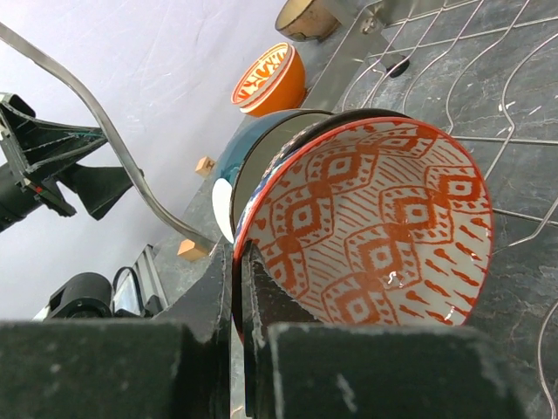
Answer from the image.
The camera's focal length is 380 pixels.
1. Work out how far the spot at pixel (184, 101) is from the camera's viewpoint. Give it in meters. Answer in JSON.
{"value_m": 0.730}
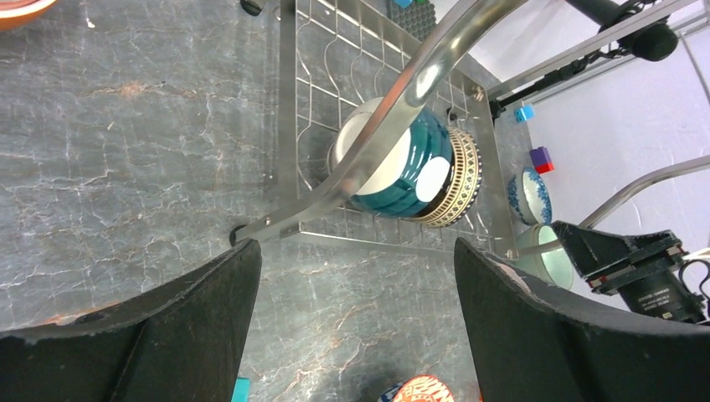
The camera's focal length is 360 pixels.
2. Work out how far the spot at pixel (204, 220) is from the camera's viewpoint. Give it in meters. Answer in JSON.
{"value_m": 0.301}
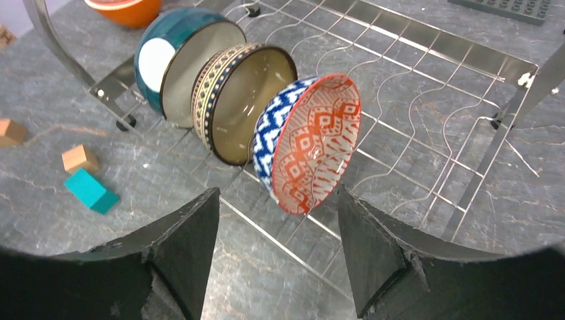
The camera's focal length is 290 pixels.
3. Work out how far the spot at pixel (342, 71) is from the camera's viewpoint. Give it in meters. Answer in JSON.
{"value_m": 0.387}
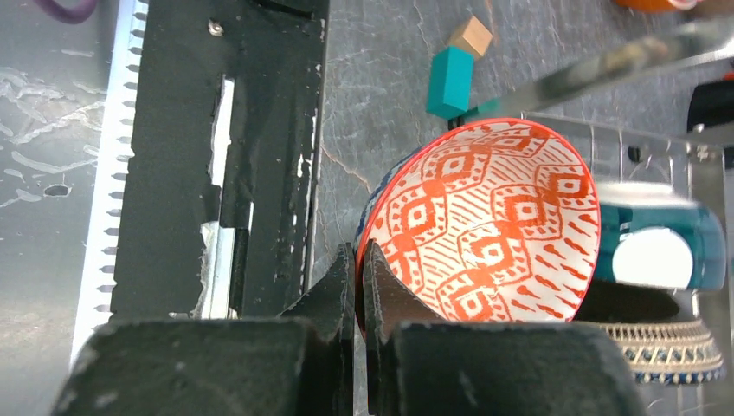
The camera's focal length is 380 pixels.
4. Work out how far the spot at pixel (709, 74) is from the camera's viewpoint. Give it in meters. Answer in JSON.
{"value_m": 0.525}
